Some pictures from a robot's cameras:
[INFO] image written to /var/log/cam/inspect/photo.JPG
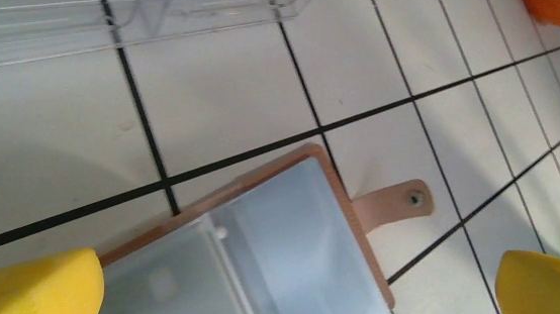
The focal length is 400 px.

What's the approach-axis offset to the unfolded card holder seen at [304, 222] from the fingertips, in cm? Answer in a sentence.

The gripper's remaining advance to be level with the unfolded card holder seen at [304, 222] is 9.4 centimetres.

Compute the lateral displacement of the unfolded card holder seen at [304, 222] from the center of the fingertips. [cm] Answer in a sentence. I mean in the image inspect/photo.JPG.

Centering the tool tip on the unfolded card holder seen at [304, 222] calls for a sideways translation of 0.4 centimetres right.

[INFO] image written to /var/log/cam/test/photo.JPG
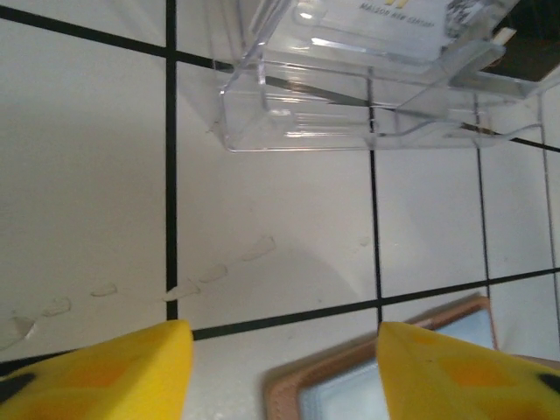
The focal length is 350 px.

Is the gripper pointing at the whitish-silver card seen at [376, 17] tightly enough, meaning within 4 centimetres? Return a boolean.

false

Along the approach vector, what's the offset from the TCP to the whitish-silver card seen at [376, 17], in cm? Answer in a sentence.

Moving straight along its axis, the tool tip reaches the level of the whitish-silver card seen at [376, 17] after 6.7 centimetres.

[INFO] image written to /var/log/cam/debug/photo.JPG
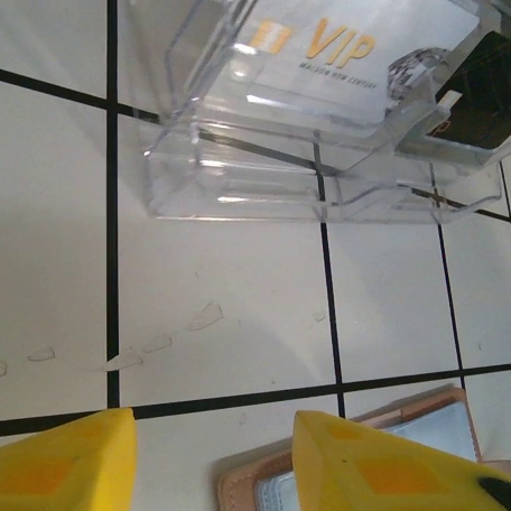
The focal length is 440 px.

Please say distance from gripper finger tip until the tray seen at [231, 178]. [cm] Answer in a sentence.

The straight-line distance between the gripper tips and the tray seen at [231, 178] is 10.5 centimetres.

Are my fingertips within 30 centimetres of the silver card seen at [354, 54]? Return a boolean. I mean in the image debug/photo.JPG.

true

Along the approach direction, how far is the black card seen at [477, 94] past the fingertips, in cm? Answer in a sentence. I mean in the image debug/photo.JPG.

The approach depth from the fingertips to the black card seen at [477, 94] is about 12.6 centimetres.

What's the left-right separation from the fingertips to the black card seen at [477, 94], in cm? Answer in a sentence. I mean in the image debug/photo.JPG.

Measured sideways from the fingers, the position of the black card seen at [477, 94] is 11.0 centimetres right.

